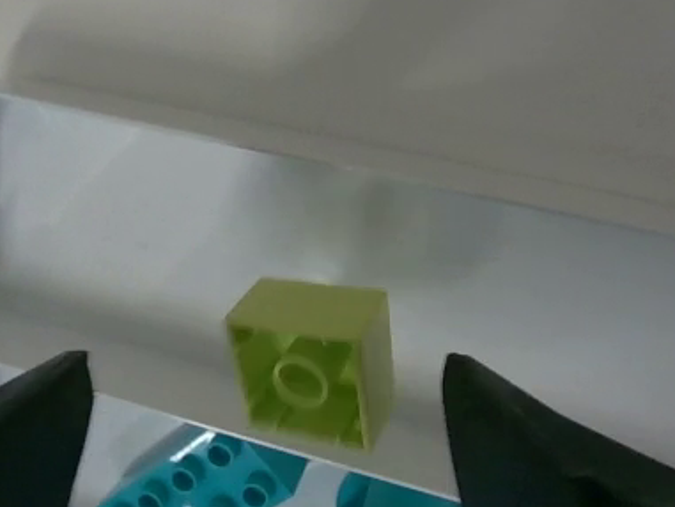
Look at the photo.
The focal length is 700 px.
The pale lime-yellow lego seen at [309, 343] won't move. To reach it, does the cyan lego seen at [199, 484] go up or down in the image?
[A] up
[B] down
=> A
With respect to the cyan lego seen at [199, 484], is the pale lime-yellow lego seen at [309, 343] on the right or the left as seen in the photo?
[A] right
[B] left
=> A
